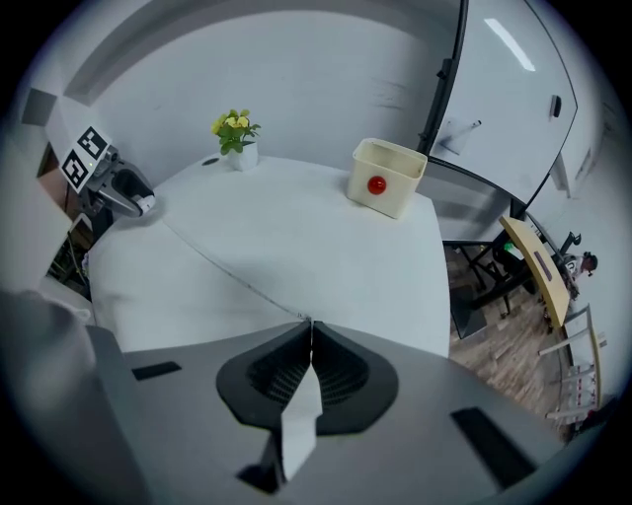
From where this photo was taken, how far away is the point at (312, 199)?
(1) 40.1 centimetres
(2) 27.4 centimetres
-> 2
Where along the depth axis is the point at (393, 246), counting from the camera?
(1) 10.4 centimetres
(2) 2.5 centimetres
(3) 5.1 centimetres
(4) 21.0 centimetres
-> 4
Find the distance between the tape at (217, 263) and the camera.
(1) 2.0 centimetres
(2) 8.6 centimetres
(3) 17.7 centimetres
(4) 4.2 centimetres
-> 3
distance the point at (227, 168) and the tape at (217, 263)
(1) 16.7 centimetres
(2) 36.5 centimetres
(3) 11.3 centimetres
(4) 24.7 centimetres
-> 2
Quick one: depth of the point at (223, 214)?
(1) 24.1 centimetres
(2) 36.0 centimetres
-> 1
